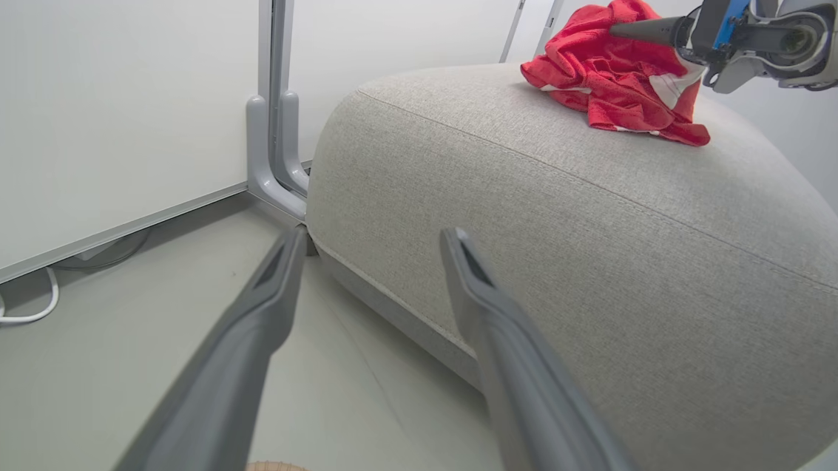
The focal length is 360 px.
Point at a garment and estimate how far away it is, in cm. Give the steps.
Pixel: (618, 78)
Edge pixels: (567, 22), (689, 144)
Size in pixels = sqrt((689 - 567)^2 + (144 - 22)^2) = 173 px
True size ≈ 17.8 cm
Distance from the camera = focal length * true size / size in pixels = 360 * 17.8 / 173 = 37.0 cm
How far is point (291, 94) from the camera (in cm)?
68.7
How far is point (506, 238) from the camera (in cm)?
33.1
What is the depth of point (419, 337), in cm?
46.9
